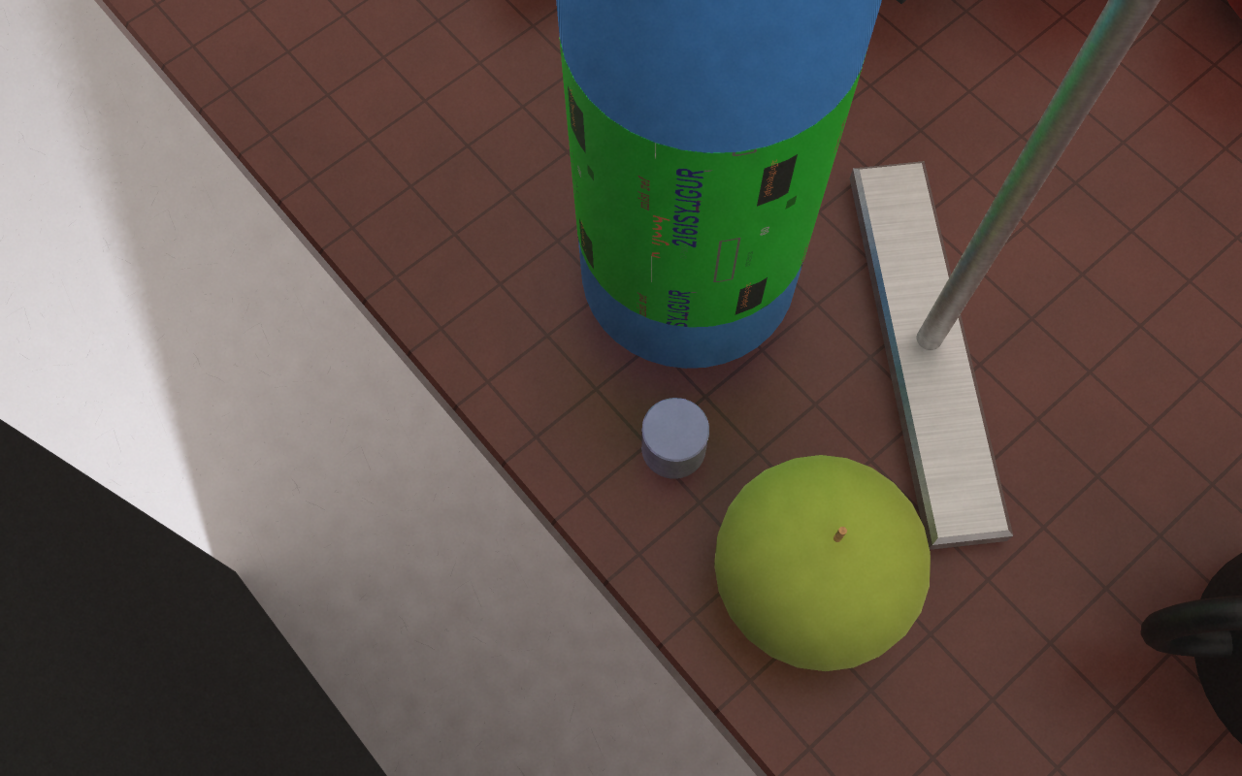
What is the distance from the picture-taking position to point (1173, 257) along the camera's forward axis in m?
0.470

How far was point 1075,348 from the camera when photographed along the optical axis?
0.456m

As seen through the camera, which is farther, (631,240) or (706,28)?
(631,240)

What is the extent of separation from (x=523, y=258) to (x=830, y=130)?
7.03 inches

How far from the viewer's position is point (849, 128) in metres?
0.494

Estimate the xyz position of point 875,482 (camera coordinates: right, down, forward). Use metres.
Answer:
(0.084, 0.031, 0.377)

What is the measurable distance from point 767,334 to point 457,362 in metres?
0.123

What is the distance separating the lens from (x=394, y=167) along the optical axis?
1.604 ft

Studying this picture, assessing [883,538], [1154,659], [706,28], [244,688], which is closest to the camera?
[706,28]

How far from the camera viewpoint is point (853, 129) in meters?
0.493

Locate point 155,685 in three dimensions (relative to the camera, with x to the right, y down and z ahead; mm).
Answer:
(-264, 169, 651)

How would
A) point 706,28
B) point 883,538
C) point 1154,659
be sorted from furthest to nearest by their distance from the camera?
point 1154,659 > point 883,538 > point 706,28

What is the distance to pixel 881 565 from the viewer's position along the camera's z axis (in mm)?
360

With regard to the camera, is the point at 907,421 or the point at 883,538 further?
the point at 907,421

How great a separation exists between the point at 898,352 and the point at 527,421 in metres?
0.146

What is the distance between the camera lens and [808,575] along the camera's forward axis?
35.9 centimetres

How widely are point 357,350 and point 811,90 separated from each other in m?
1.095

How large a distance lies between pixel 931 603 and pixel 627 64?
0.237m

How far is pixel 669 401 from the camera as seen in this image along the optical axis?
0.425m

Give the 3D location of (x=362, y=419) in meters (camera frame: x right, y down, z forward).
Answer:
(-0.293, 0.036, 1.299)

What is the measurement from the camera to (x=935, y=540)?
417mm

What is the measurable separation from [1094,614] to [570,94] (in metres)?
0.266

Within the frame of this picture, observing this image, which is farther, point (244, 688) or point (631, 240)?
point (244, 688)
